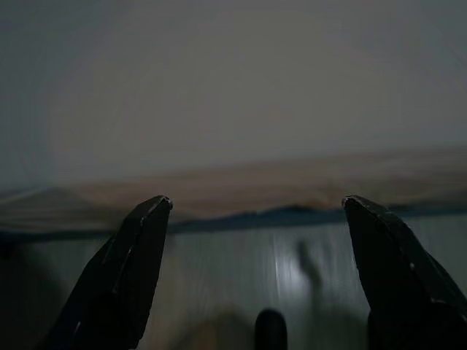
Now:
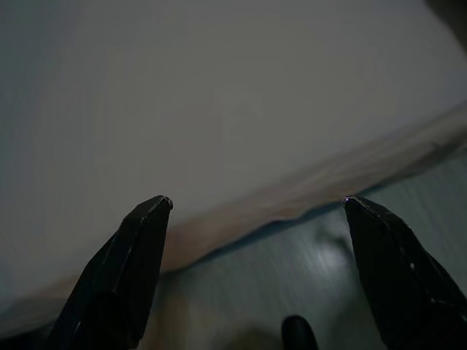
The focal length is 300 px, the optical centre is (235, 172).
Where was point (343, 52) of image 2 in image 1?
[453, 55]
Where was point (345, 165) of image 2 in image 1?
[423, 161]
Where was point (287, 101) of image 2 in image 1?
[386, 82]
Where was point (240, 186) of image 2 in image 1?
[318, 145]
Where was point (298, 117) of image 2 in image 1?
[393, 99]
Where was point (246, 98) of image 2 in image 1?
[347, 67]
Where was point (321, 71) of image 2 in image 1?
[427, 66]
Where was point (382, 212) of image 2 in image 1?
on the gripper
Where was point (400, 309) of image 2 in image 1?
on the gripper
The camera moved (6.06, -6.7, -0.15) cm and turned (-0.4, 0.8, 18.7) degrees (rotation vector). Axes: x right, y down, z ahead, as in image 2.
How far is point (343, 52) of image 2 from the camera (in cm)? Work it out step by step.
Match in image 1: (453, 55)
Lens distortion: small
Corrected for the turn = (453, 55) rotated by (0.4, -0.8, -18.7) degrees = (399, -9)
Disparity in y = -9 - 52 = -61 px
Pixels from centre = -9 - 172 = -181 px
Depth = (focal length × move down - pixels from centre × move ahead) / disparity = (300 × (-6.7) - (-181) × (-0.15)) / (-61) = (-2010 - 27.15) / (-61) = -2037.15 / (-61) = 33.4 cm
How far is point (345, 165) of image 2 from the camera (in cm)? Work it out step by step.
Match in image 1: (423, 161)
Lens distortion: small
Corrected for the turn = (423, 161) rotated by (0.4, -0.8, -18.7) degrees = (404, 100)
Disparity in y = 100 - 165 = -65 px
Pixels from centre = 100 - 172 = -72 px
Depth = (focal length × move down - pixels from centre × move ahead) / disparity = (300 × (-6.7) - (-72) × (-0.15)) / (-65) = (-2010 - 10.8) / (-65) = -2020.8 / (-65) = 31.1 cm
